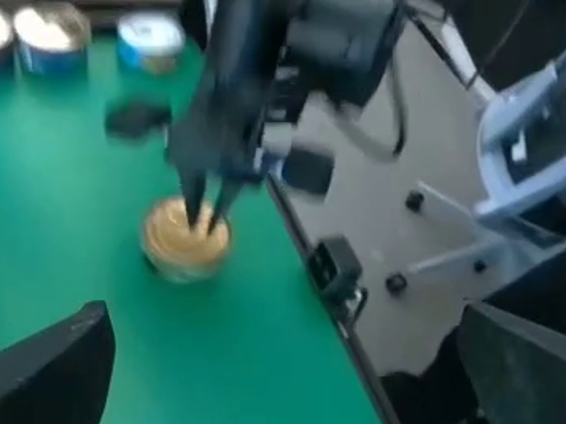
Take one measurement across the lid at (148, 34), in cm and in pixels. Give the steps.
Real size ≈ 8.1 cm
Edges: (120, 34), (183, 34)
Size in the image = 183 - 120 = 63 px
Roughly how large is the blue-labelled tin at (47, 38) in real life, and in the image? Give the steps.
Real size ≈ 8.0 cm
Edges: (18, 38), (89, 38)
Size in the image = 89 - 18 = 71 px
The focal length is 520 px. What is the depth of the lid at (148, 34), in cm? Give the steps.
Distance from the camera = focal length × real size / size in the image = 520 × 8.1 / 63 = 66.9 cm
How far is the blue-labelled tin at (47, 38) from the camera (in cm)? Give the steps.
Distance from the camera = focal length × real size / size in the image = 520 × 8.0 / 71 = 58.6 cm
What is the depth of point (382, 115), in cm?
209.6
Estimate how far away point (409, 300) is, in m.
1.579
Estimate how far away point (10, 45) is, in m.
0.590
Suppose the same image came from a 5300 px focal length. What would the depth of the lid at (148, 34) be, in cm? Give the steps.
Distance from the camera = focal length × real size / size in the image = 5300 × 8.1 / 63 = 681.4 cm
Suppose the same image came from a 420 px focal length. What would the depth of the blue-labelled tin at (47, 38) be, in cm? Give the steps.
Distance from the camera = focal length × real size / size in the image = 420 × 8.0 / 71 = 47.3 cm
